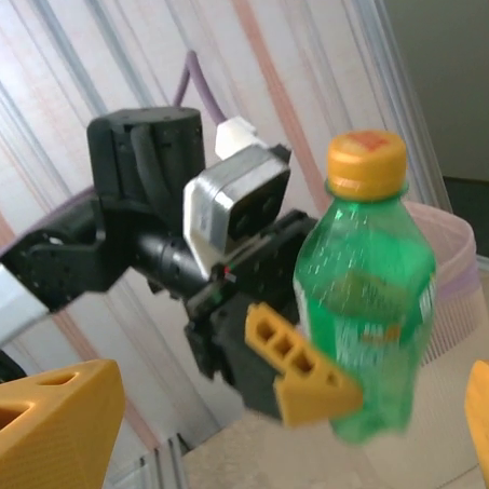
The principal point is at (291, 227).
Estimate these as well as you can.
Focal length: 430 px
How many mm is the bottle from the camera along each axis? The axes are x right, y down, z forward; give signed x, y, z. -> (32, 23, 173)
